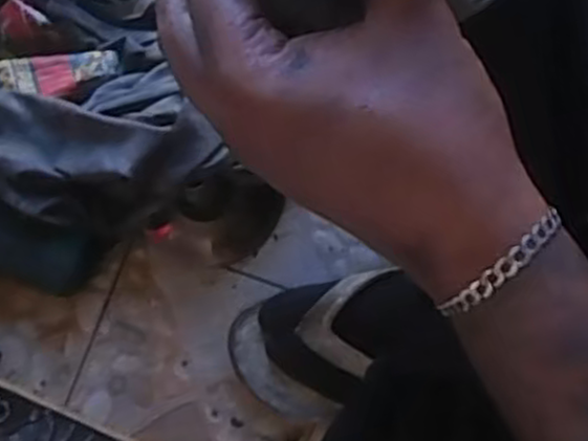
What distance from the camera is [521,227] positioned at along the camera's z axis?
22.9 centimetres

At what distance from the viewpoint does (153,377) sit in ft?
2.296

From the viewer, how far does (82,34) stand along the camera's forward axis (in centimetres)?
70.6

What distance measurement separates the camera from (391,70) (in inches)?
8.95

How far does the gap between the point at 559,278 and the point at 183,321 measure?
510mm

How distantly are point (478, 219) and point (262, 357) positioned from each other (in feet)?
1.534

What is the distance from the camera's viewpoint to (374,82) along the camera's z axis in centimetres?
22.6

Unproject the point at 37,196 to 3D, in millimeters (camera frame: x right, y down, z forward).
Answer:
(-207, -20, 642)

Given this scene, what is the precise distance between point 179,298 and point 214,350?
55 mm

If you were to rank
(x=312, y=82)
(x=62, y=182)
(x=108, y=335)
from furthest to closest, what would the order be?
(x=108, y=335), (x=62, y=182), (x=312, y=82)

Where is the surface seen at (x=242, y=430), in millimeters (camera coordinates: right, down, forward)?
(-44, 177, 692)

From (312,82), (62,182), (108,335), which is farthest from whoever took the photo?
(108,335)

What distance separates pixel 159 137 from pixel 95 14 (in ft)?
0.575

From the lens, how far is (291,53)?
0.231 m

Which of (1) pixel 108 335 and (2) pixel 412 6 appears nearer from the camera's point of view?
(2) pixel 412 6

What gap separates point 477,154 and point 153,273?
0.521 m

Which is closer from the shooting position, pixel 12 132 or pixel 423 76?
pixel 423 76

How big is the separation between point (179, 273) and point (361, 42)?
505 millimetres

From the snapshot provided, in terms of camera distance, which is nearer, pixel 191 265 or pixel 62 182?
pixel 62 182

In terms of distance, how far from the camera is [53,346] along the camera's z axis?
27.79 inches

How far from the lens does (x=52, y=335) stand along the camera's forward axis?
2.317ft

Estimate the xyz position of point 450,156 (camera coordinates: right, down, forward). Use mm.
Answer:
(44, -18, 224)

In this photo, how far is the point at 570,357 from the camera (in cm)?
23.2
